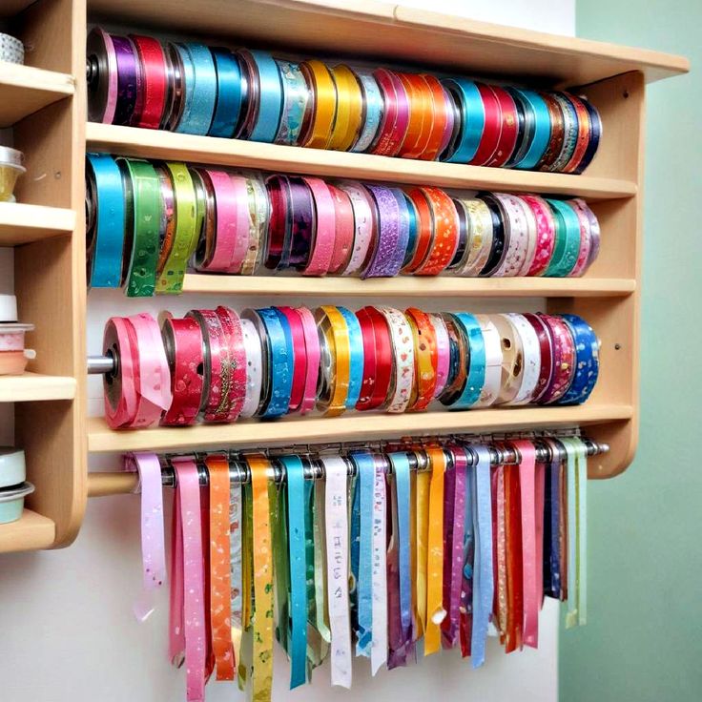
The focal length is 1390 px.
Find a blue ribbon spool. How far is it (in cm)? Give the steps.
Pixel: (107, 222)
Edge pixels: (106, 154), (107, 287)
Apparent size = √((107 − 106)² + (287 − 154)²) = 133 px
Physical size ≈ 10.3 cm
Distance = focal length × physical size ÷ apparent size = 1390 × 10.3 ÷ 133 = 107.6 cm
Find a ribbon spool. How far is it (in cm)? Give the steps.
Pixel: (135, 373)
Edge pixels: (134, 315), (136, 427)
Apparent size = √((136 − 134)² + (427 − 315)²) = 112 px
Physical size ≈ 8.8 cm
Distance = focal length × physical size ÷ apparent size = 1390 × 8.8 ÷ 112 = 109.2 cm
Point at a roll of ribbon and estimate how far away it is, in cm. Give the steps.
Pixel: (141, 226)
Edge pixels: (140, 160), (142, 297)
Apparent size = √((142 − 140)² + (297 − 160)²) = 137 px
Physical size ≈ 10.6 cm
Distance = focal length × physical size ÷ apparent size = 1390 × 10.6 ÷ 137 = 107.5 cm
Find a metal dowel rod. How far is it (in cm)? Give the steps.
Pixel: (278, 471)
Edge pixels: (88, 483), (607, 448)
Apparent size = √((607 − 88)² + (483 − 448)²) = 520 px
Physical size ≈ 42.6 cm
Distance = focal length × physical size ÷ apparent size = 1390 × 42.6 ÷ 520 = 113.9 cm
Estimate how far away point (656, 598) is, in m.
1.38
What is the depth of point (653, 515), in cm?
138.0
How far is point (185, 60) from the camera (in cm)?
110.3
